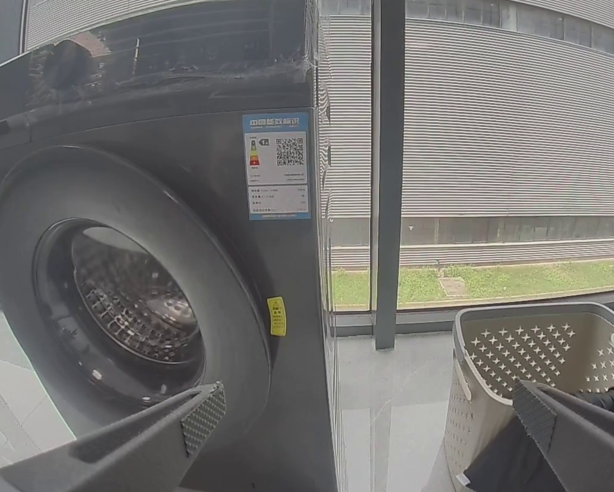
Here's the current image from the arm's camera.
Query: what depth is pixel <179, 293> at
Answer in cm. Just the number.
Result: 43.0
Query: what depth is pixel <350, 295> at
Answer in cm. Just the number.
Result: 108.6
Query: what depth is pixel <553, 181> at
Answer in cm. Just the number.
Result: 86.3
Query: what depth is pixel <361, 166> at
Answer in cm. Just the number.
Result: 91.3
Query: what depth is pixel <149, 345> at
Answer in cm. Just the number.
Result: 51.4
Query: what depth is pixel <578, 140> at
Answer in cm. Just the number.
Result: 79.6
